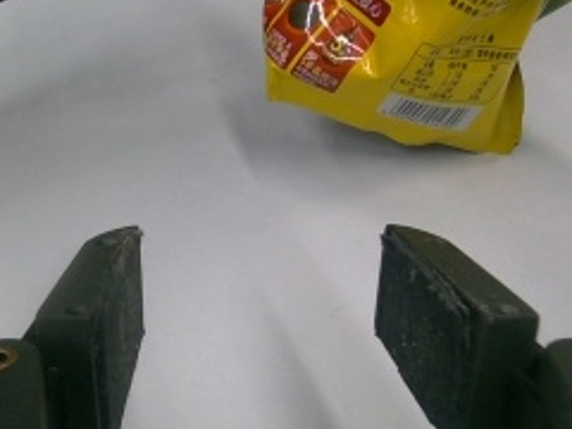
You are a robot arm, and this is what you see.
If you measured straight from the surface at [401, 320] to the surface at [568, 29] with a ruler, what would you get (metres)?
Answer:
0.219
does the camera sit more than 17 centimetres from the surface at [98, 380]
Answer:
no
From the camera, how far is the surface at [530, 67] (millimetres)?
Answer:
243
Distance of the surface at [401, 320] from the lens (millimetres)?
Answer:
96
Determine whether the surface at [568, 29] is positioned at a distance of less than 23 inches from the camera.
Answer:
yes
